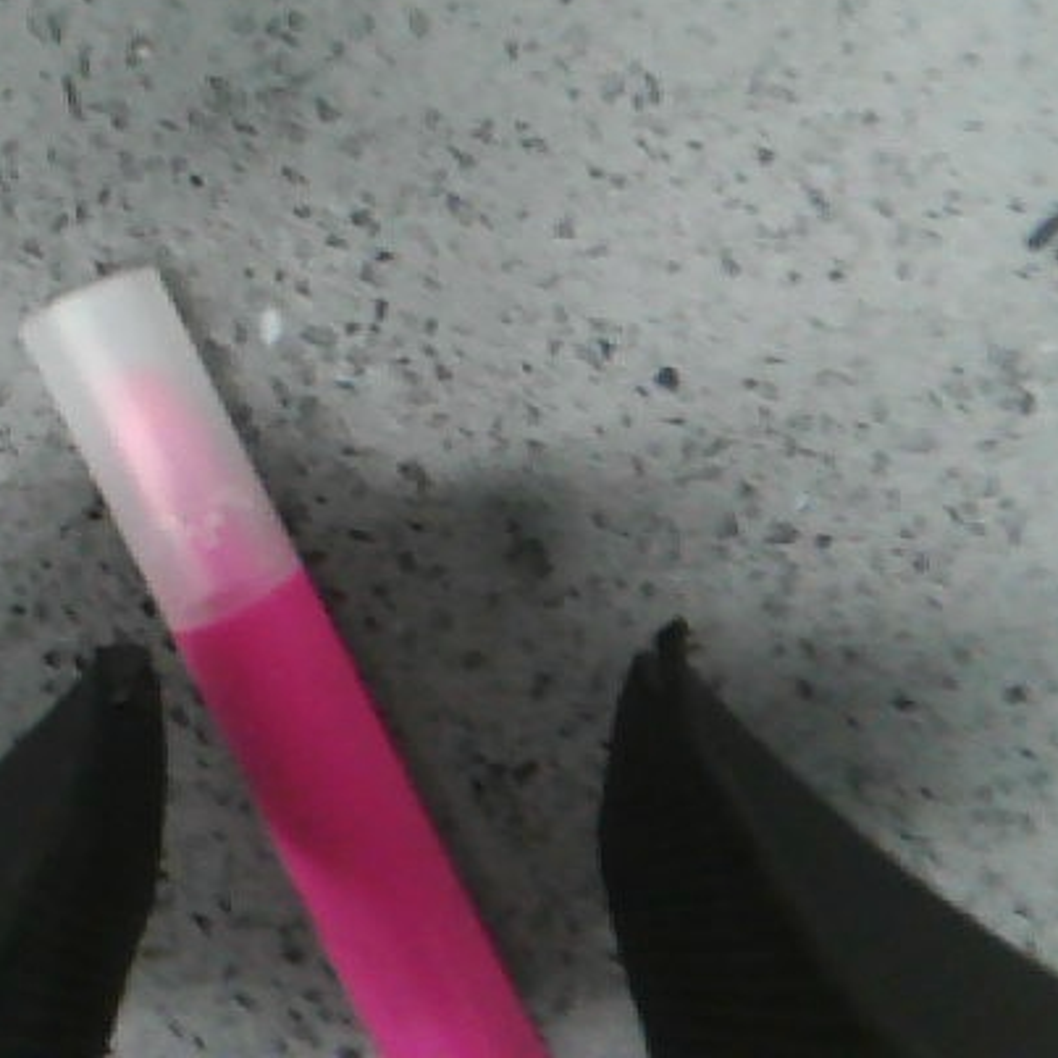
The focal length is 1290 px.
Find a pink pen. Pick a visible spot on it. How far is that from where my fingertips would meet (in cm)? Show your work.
Where the fingertips would meet: at (393, 743), depth ≈ 11.6 cm
Pink pen: at (405, 938), depth ≈ 13.2 cm
Forward = object depth - fingertip depth = 13.2 - 11.6 = 1.6 cm
Right of the fingertips ≈ 0.1 cm
Down from the fingertips ≈ 2.4 cm
Total distance = sqrt(forward^2 + right^2 + down^2) = sqrt(1.6^2 + 0.1^2 + 2.4^2) = 2.9 cm
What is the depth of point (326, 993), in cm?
14.4
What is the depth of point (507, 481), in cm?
14.9
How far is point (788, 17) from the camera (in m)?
0.156
